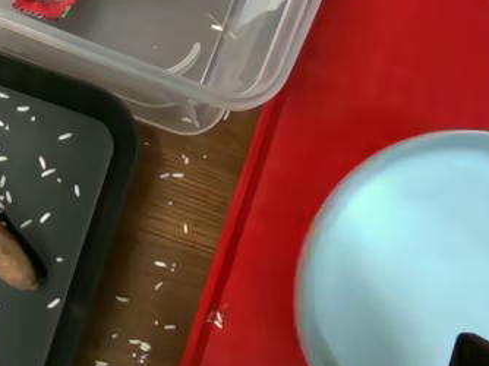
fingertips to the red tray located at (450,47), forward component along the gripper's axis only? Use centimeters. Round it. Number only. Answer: 24
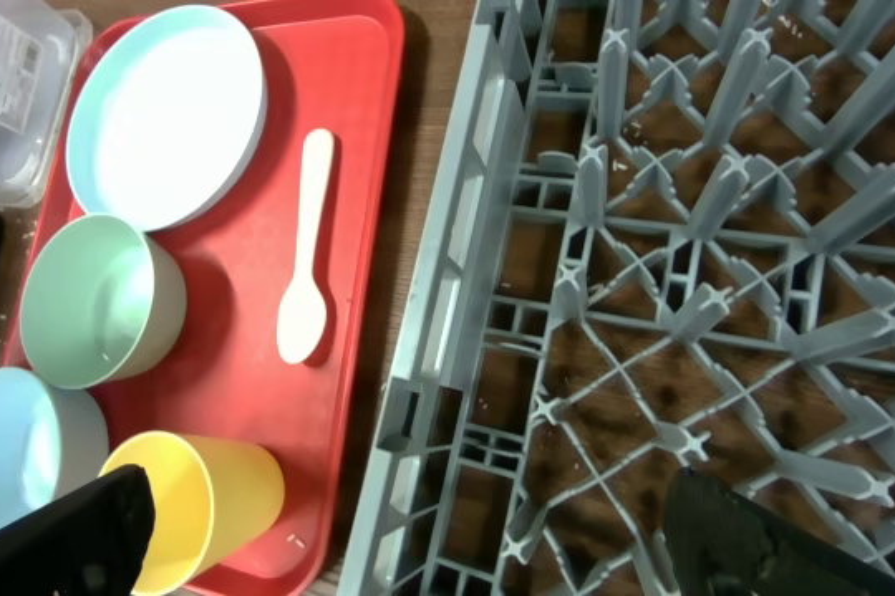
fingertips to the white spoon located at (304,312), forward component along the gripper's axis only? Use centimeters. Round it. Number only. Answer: 23
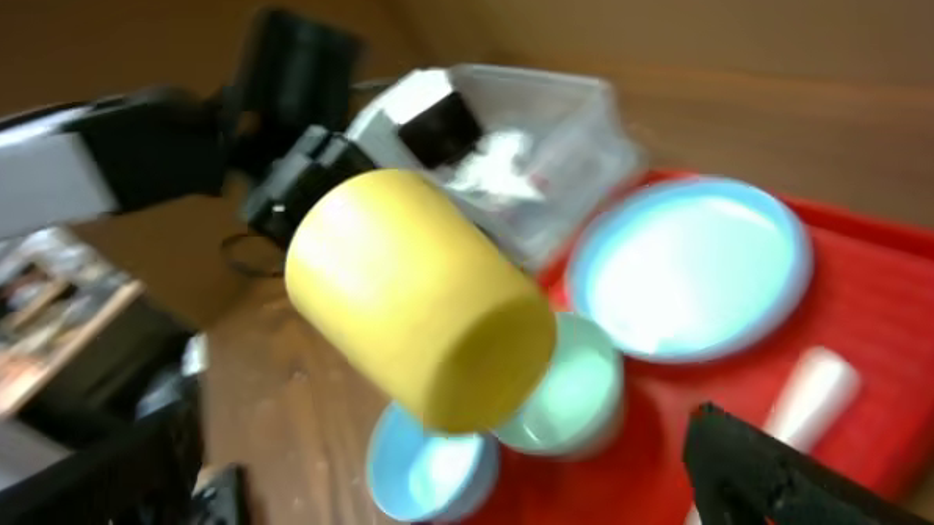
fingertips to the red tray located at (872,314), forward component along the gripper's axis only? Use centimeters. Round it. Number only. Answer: 21
